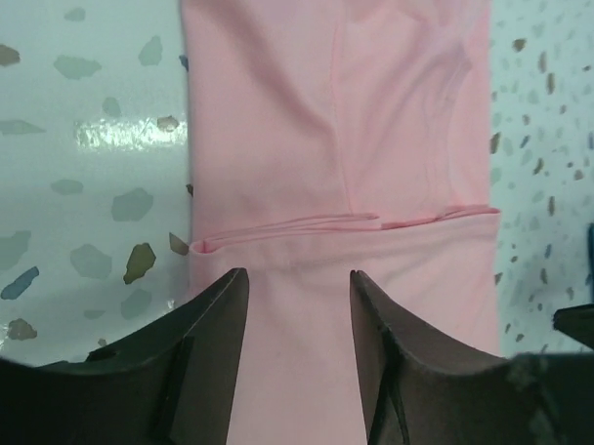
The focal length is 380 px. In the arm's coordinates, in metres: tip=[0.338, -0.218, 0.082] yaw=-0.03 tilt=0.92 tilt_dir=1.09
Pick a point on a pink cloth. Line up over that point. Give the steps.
Pink cloth: at (339, 93)
Spot straight below the gripper: (238, 253)
Offset right in the image ≈ 0.064 m
Offset up in the image ≈ 0.096 m
Image right, in the arm's axes = (cos(yaw), sin(yaw)) = (cos(-0.03), sin(-0.03)) = (1.000, -0.030)
Image up, in the arm's axes = (-sin(yaw), cos(yaw)) = (0.030, 1.000)
Move = offset right × image right + offset up × image up = 0.064 × (1.000, -0.030) + 0.096 × (0.030, 1.000) = (0.067, 0.094) m
Target = tip + move = (0.338, -0.218) + (0.067, 0.094) = (0.405, -0.124) m
Length of the move = √(0.067² + 0.094²) = 0.115 m
Lined up to begin with (within 0.02 m)? 0.115 ≥ 0.02, so no
